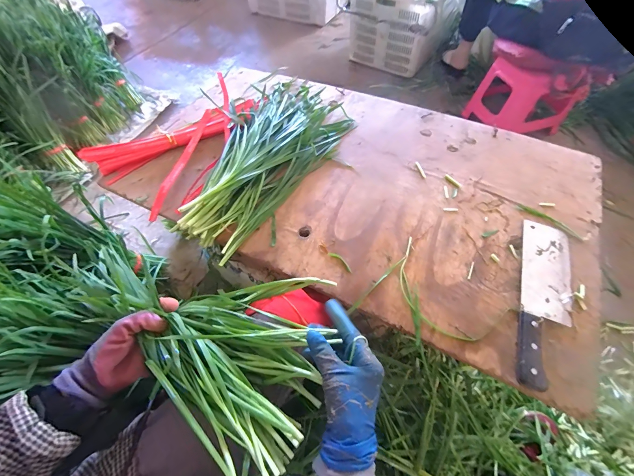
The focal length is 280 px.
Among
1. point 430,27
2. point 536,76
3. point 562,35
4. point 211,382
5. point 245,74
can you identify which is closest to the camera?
point 211,382

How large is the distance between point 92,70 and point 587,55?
1.869 metres

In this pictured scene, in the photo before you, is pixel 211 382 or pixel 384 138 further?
pixel 384 138

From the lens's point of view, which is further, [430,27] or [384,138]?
[430,27]

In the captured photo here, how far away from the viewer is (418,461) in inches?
17.02

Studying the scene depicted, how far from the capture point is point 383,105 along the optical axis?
2.243 ft

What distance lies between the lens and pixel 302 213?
504 millimetres

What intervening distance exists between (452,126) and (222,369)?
0.652 meters

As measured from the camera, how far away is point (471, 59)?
1.445 m

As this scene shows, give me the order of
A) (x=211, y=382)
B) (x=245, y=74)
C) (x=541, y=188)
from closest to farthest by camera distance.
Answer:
(x=211, y=382) → (x=541, y=188) → (x=245, y=74)

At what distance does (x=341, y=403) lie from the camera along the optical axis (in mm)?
283

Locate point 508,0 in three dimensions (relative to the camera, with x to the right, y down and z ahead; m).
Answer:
(0.720, -0.896, 1.041)

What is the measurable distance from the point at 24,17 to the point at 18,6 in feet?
0.202

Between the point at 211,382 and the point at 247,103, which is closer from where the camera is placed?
the point at 211,382

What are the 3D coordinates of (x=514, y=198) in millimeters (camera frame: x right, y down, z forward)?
(363, -72, 507)

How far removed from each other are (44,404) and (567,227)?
788mm

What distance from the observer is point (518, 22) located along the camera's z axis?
1017mm

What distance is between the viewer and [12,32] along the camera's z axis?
95.5 centimetres

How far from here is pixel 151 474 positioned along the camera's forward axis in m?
0.319

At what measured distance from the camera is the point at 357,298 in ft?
1.374

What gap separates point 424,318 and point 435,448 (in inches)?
9.64

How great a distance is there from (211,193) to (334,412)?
36.0 centimetres

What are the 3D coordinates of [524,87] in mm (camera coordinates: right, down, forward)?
(787, -568, 1046)
